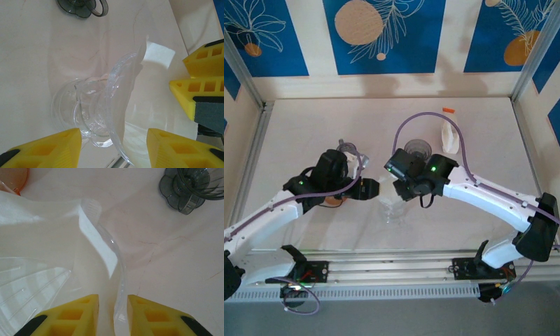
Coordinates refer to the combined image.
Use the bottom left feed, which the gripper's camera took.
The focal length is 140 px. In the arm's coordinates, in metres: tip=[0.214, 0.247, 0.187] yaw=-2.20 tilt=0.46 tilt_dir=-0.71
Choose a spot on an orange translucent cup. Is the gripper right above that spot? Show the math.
Orange translucent cup: pixel (14, 176)
Going straight down, the gripper lands at: (109, 268)
Error right in the image ≈ -0.176 m
Error up in the image ≈ 0.169 m
Image right, in the arm's axes = (cos(yaw), sin(yaw)) = (cos(-2.20), sin(-2.20)) = (-0.589, -0.808)
Image up, in the arm's axes = (-sin(yaw), cos(yaw)) = (0.808, -0.589)
Move = error right × image right + error up × image up = -0.176 × (-0.589, -0.808) + 0.169 × (0.808, -0.589) = (0.240, 0.043) m
Target = tip + move = (0.214, 0.247) + (0.240, 0.043) = (0.454, 0.290) m
Length of the move = √(0.240² + 0.043²) = 0.244 m
Lined up (within 0.02 m)? 0.244 ≥ 0.02, so no
